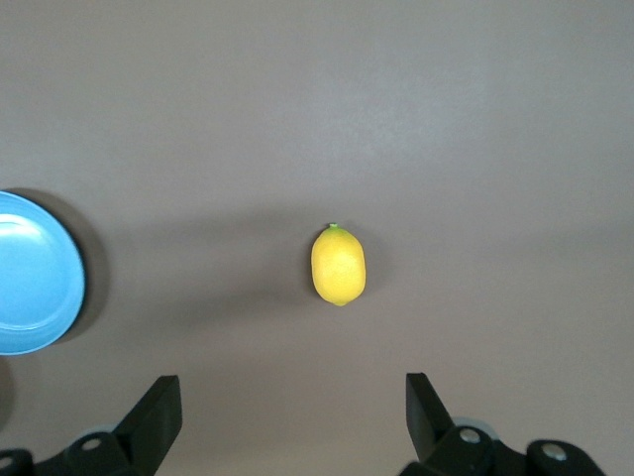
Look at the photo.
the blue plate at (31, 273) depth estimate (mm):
463
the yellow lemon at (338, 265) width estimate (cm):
6.2
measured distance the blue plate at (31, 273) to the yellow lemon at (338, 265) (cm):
37.6
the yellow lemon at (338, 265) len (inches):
3.7
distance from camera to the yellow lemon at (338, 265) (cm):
41.5
